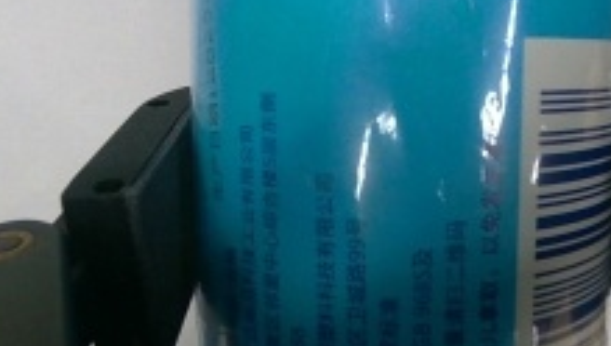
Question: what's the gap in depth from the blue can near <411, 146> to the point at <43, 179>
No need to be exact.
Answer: 13 cm

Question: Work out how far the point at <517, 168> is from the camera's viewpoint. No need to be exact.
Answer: 7 cm

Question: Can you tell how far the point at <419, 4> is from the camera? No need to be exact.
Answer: 6 cm

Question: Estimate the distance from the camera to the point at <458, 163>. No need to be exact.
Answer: 6 cm

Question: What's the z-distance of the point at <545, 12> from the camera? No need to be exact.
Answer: 6 cm

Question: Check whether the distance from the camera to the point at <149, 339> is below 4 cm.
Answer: nope

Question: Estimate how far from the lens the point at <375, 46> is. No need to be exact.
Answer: 6 cm

